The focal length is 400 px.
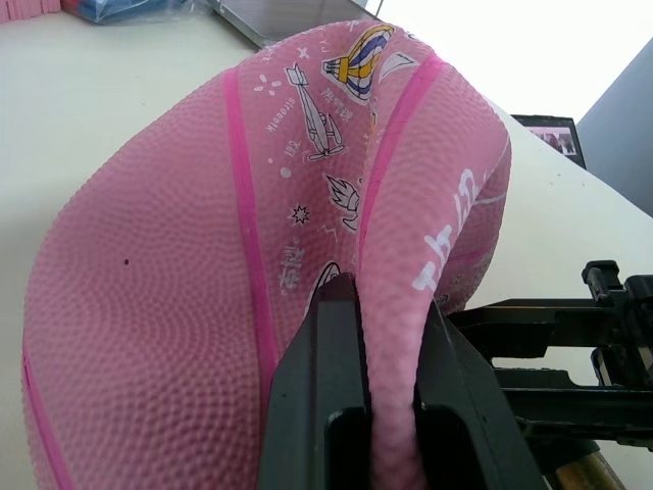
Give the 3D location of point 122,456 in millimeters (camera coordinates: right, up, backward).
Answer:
(-40, -41, -79)

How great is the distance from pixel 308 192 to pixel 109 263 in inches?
2.27

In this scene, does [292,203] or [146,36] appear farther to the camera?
[146,36]

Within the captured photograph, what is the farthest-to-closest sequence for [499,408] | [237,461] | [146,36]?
[146,36]
[237,461]
[499,408]

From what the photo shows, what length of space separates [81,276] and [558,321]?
152 millimetres

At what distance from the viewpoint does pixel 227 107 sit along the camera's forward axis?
124 mm

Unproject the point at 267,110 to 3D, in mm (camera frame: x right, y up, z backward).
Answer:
(-18, 42, -124)

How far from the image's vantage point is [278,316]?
106 mm

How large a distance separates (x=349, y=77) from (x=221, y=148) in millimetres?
43

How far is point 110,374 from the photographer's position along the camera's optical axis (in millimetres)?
88

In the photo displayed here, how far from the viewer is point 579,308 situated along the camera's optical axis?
14.2cm

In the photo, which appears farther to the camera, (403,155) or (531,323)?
(531,323)

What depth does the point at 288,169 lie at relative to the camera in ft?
0.399

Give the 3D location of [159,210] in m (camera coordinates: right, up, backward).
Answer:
(-0.047, 0.010, -0.113)

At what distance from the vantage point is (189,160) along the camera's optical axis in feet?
0.389

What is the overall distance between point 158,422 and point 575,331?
0.139 metres

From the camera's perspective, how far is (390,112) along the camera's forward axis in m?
0.082

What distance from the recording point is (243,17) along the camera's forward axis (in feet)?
1.447

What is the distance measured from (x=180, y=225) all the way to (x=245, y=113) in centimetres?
4.0

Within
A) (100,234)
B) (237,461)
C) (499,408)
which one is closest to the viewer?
(499,408)

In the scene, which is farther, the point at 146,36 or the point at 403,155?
the point at 146,36

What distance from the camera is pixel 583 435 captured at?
0.377 ft

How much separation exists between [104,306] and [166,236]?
0.024m
